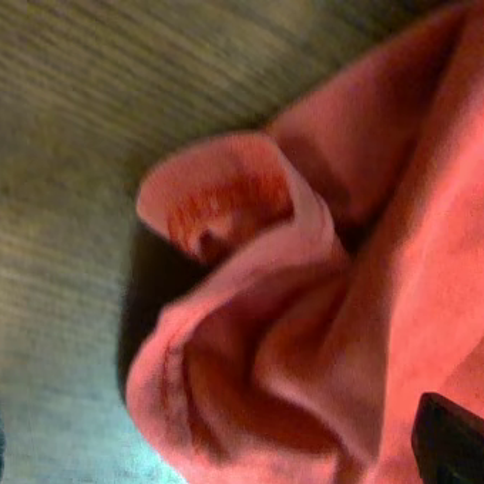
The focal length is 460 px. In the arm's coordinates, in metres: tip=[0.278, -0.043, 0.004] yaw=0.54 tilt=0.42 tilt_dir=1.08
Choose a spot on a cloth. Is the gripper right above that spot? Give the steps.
Cloth: pixel (470, 151)
Where the gripper would land: (194, 401)
Error right in the image ≈ 0.053 m
Error up in the image ≈ 0.054 m
Image right, in the arm's axes = (cos(yaw), sin(yaw)) = (cos(0.54), sin(0.54)) = (0.858, 0.514)
Image up, in the arm's axes = (-sin(yaw), cos(yaw)) = (-0.514, 0.858)
Move = error right · image right + error up · image up = 0.053 · (0.858, 0.514) + 0.054 · (-0.514, 0.858) = (0.018, 0.074) m
New position = tip + move = (0.278, -0.043) + (0.018, 0.074) = (0.296, 0.031) m
Distance to move = √(0.018² + 0.074²) = 0.076 m
Lined up (within 0.02 m)? 0.076 ≥ 0.02, so no
